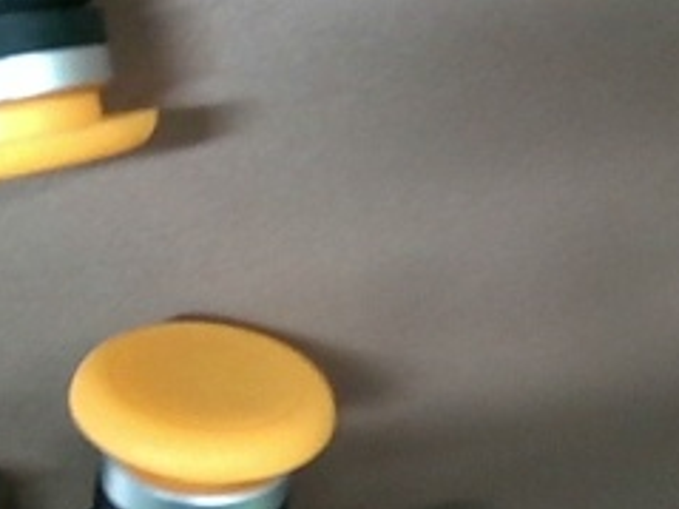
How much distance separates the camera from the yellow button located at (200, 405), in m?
0.156

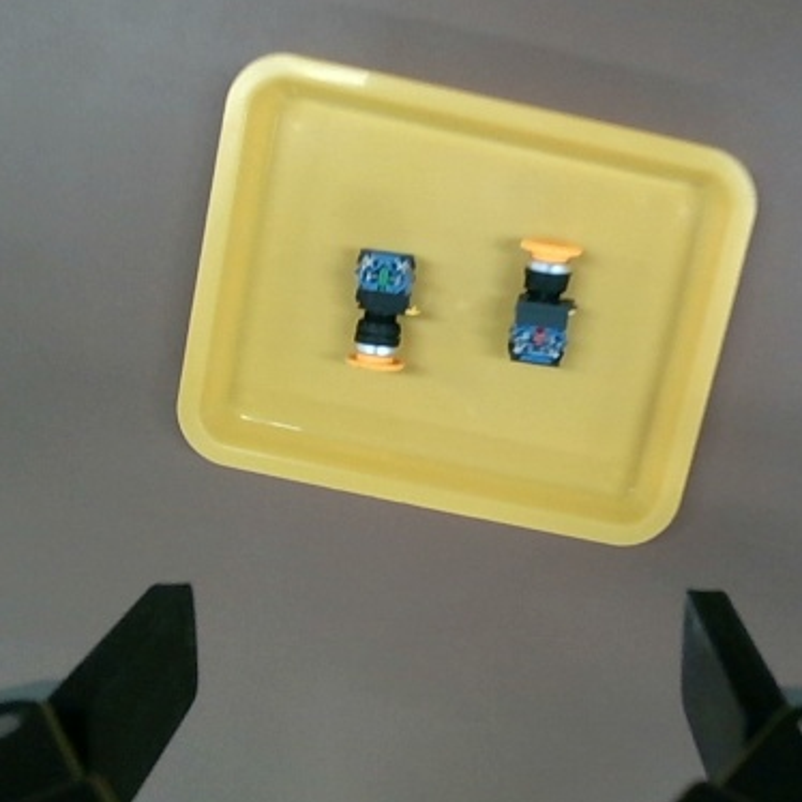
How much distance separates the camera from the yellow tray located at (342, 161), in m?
0.537

